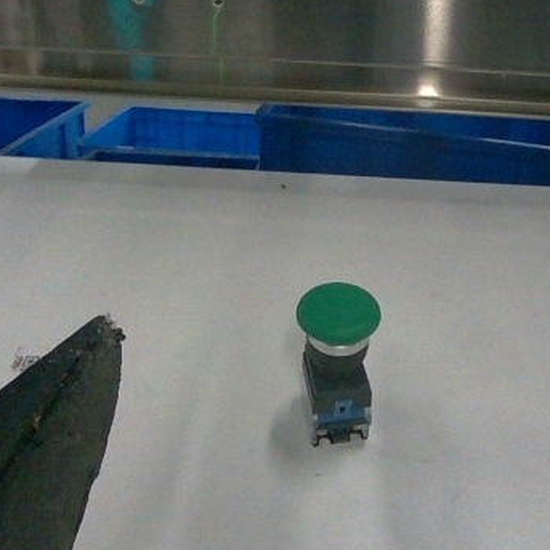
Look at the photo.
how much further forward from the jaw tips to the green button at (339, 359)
13.7 cm
